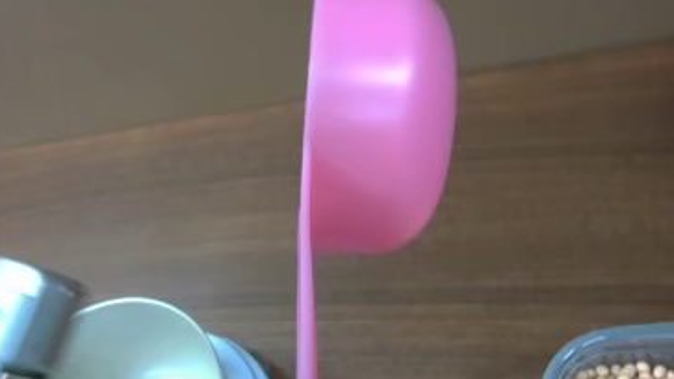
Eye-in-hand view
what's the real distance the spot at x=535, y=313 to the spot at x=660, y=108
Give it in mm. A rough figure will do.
~199 mm.
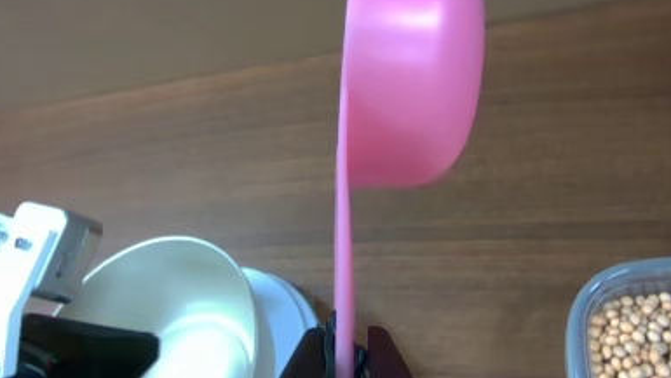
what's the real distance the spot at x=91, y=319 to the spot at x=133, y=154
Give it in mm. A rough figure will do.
~272 mm.
